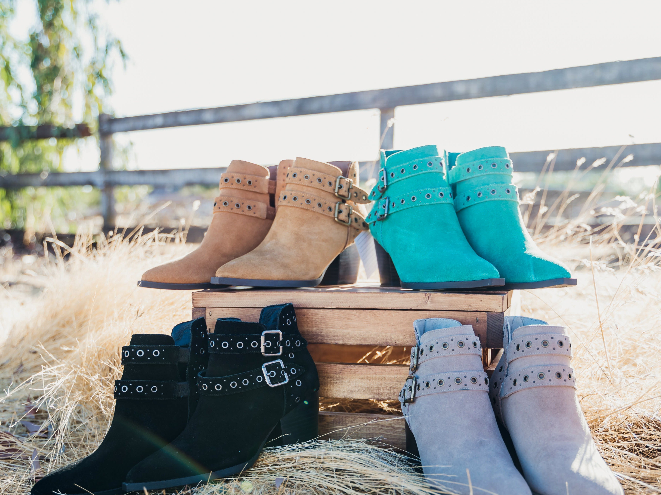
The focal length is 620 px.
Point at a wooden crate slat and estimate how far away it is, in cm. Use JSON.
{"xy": [355, 299], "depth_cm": 82.7}
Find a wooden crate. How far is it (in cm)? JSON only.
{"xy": [362, 333], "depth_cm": 83.2}
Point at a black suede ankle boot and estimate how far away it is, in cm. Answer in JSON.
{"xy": [241, 404], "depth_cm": 75.9}
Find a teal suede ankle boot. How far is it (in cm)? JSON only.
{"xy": [424, 223], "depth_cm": 85.0}
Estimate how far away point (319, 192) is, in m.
0.923
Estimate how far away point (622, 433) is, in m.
0.830
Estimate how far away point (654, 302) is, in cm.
104.8
